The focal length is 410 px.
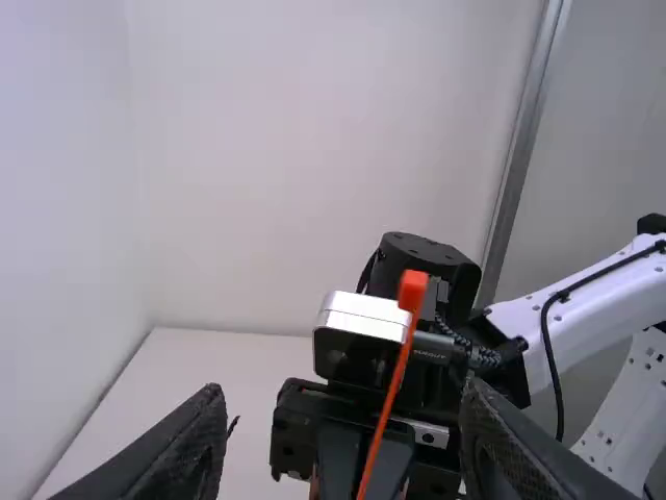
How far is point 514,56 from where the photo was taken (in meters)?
0.818

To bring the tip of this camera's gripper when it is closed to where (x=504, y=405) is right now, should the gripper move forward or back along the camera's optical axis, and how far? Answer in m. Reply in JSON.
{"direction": "back", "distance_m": 0.018}

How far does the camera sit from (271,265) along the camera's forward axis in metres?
0.961

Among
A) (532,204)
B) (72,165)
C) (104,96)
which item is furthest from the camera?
(532,204)

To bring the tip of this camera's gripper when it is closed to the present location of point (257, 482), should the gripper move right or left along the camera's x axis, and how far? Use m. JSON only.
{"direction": "left", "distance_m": 0.130}

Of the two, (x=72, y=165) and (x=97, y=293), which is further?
(x=97, y=293)

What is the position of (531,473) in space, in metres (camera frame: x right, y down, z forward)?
(0.029, 0.033, 0.061)

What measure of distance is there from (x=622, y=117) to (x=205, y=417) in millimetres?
1045

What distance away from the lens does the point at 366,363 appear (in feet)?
0.606

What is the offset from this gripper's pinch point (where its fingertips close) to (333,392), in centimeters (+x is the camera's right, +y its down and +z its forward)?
(-0.5, 4.0, 12.4)

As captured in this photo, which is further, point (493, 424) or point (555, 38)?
point (555, 38)

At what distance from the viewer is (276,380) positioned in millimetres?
852

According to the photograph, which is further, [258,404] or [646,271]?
[258,404]

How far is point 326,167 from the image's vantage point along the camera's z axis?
0.885 metres

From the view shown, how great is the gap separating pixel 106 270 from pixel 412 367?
0.756 meters

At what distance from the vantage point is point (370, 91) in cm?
83.3

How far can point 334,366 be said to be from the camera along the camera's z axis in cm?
19.4

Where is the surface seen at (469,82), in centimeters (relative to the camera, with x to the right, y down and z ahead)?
(26.4, -35.3, 83.4)

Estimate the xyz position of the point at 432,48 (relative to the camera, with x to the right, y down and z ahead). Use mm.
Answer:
(181, -411, 808)

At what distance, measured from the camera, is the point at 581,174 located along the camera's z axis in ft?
2.940

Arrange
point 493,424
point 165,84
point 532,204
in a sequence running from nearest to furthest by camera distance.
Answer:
1. point 493,424
2. point 165,84
3. point 532,204

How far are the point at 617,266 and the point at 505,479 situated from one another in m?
0.340

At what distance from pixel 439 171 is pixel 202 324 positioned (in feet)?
2.222

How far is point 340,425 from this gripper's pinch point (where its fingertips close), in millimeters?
112

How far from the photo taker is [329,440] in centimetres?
18.9

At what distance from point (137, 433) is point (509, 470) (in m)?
0.768

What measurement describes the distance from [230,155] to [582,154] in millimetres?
764
